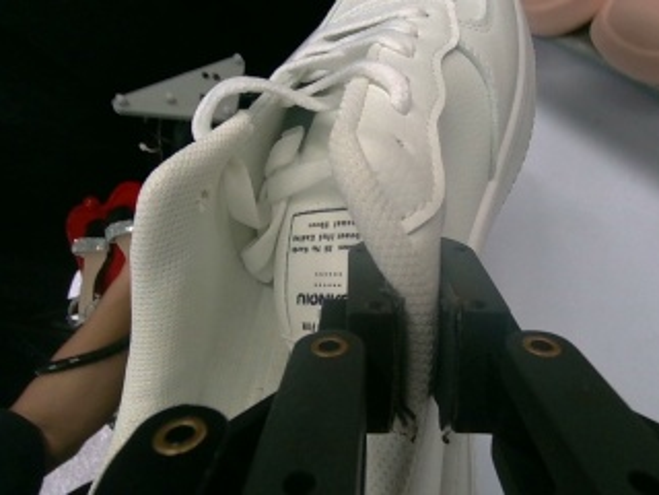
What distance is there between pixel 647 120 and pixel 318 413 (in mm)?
301

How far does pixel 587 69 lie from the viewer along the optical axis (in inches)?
11.57

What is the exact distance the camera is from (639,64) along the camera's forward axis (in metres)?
0.246

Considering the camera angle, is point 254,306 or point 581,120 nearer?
point 254,306

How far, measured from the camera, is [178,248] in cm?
11.8

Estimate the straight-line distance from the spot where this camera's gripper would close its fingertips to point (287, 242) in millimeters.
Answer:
57

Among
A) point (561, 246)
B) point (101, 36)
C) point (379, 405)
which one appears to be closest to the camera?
point (379, 405)

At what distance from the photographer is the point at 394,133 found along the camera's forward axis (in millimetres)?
107

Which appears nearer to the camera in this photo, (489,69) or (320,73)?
(489,69)

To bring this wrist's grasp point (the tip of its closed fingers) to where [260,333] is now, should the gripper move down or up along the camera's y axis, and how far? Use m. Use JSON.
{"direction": "down", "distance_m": 0.024}

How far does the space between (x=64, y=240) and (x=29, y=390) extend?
1.022m

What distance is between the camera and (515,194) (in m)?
0.292

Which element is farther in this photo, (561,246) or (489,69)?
(561,246)

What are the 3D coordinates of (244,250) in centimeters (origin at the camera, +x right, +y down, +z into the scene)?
(-2.9, 0.1, 16.0)

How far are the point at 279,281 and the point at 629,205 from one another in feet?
0.718

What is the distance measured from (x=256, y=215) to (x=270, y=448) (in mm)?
114

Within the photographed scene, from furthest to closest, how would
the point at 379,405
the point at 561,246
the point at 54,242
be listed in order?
the point at 54,242 > the point at 561,246 > the point at 379,405

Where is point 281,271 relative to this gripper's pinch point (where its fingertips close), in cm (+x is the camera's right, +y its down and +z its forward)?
(-3.5, 0.2, 4.5)

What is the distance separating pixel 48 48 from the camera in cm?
103.6

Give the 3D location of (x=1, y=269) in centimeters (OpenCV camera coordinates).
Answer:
(-94.6, 6.3, 137.3)

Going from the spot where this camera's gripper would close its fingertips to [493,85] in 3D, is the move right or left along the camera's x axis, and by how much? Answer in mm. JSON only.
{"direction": "right", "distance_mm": 37}

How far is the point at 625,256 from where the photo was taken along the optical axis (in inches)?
9.52

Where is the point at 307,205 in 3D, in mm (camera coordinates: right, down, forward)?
(-7, -15, 158)

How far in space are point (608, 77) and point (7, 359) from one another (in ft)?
5.174

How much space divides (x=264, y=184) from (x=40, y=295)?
1.523m

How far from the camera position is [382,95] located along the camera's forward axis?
12.0 cm

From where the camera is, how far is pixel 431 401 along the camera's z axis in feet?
0.287
